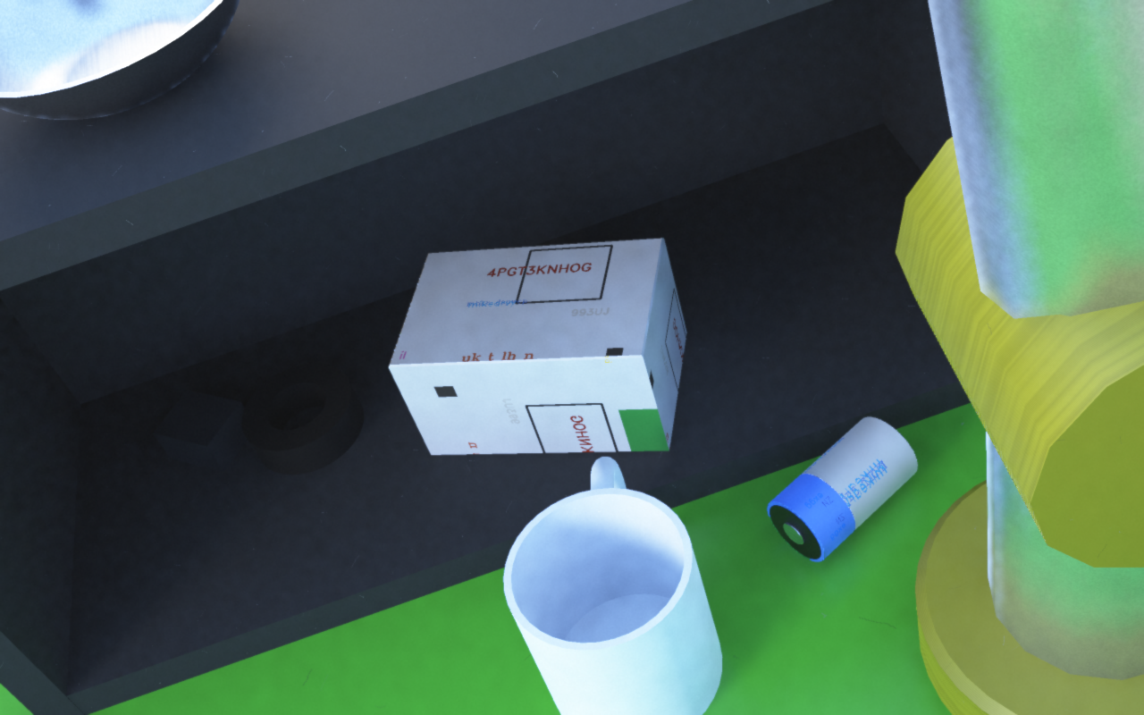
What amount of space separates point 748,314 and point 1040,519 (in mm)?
306

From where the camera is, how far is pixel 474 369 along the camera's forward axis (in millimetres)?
583

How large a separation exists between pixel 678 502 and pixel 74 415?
34.3cm

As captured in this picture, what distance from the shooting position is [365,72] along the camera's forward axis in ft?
1.464

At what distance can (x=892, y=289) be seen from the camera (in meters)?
0.642

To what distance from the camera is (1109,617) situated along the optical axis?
0.435 metres

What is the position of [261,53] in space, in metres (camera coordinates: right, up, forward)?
(-0.113, 0.111, 0.473)

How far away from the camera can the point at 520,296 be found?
0.603 metres

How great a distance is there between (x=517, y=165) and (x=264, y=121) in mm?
263

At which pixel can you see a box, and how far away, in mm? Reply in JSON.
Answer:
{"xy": [543, 349], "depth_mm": 575}

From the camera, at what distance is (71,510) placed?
66.3cm

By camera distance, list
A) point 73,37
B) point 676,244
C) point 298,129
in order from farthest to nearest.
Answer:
point 676,244 > point 73,37 > point 298,129

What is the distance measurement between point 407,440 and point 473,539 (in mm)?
77

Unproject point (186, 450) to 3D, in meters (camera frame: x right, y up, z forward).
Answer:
(-0.197, -0.047, 0.662)

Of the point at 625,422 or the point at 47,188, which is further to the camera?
the point at 625,422

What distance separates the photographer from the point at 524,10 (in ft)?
1.478

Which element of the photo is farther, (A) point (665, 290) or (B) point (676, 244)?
(B) point (676, 244)

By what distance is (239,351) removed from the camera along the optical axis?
72.6 cm
